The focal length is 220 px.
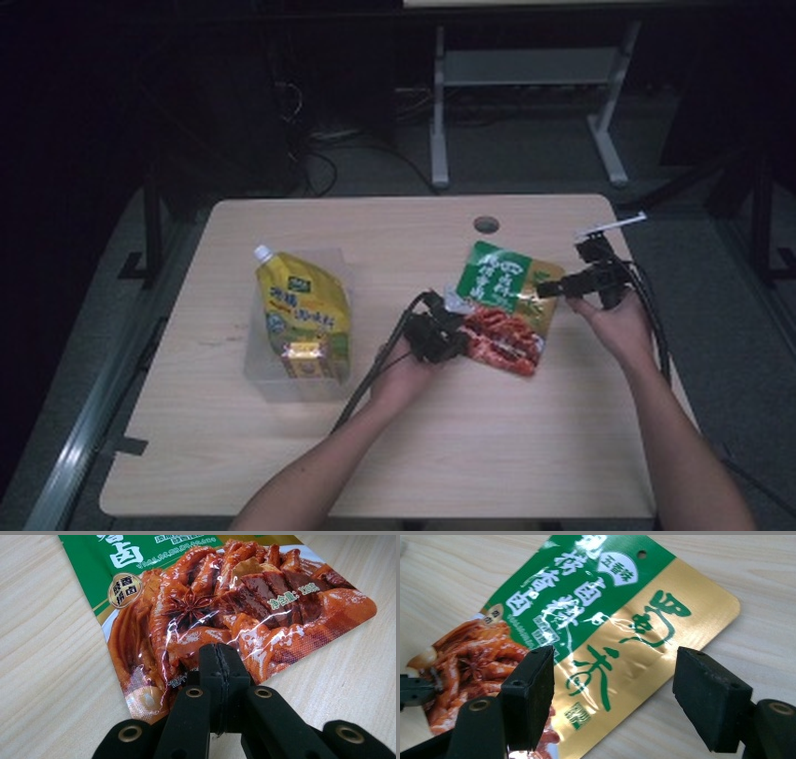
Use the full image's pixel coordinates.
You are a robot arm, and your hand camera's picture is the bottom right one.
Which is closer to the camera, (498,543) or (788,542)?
(788,542)

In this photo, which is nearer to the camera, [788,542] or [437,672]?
[788,542]

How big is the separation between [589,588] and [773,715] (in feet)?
0.460

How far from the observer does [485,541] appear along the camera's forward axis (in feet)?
0.774

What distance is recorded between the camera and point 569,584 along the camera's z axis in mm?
178

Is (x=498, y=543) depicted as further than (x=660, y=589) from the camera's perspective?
Yes

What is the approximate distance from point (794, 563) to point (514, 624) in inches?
7.84

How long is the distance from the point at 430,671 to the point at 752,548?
269 millimetres

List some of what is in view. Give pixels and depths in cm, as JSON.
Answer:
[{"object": "pouch", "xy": [601, 624], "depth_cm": 16.1}]

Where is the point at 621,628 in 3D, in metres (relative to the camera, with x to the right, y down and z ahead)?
(0.016, -0.013, 0.156)

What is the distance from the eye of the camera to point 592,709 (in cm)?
14.5

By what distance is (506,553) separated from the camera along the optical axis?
0.724 ft

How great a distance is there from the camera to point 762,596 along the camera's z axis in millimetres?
145

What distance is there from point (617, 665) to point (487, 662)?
10.1 centimetres

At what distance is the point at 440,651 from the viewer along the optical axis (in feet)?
0.636

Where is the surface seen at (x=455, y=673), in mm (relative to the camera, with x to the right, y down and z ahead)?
(-114, 22, 175)

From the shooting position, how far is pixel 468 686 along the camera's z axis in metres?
0.168

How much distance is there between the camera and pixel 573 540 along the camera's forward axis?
0.626 feet
